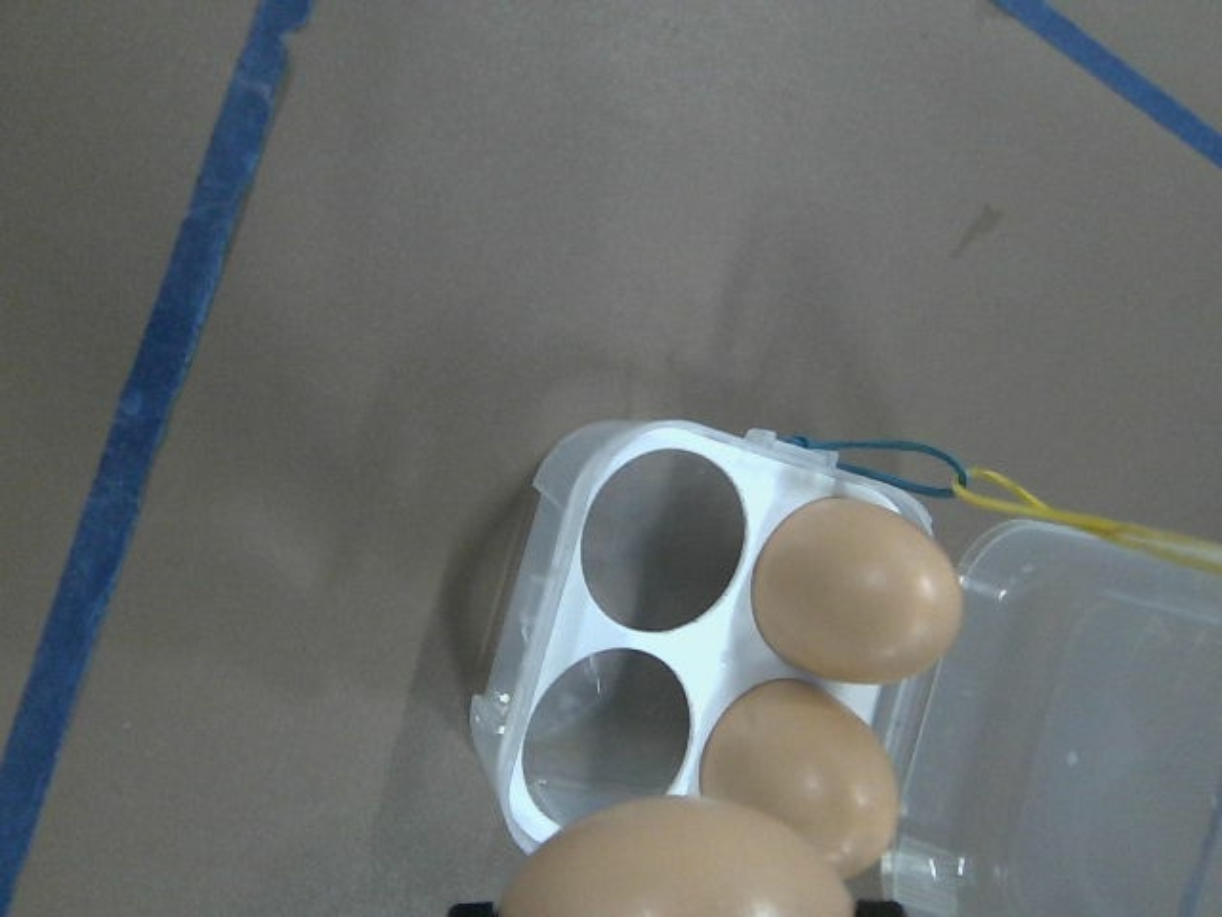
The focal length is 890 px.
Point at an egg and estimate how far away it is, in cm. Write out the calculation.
Pixel: (854, 591)
Endpoints: (753, 590), (959, 590)
Size in the image = 959 - 753 = 206 px
True size ~ 4.7 cm
Distance from the camera = focal length * true size / size in the image = 890 * 4.7 / 206 = 20.3 cm
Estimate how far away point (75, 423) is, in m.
0.18
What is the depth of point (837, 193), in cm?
24.9
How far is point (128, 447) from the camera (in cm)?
18.7
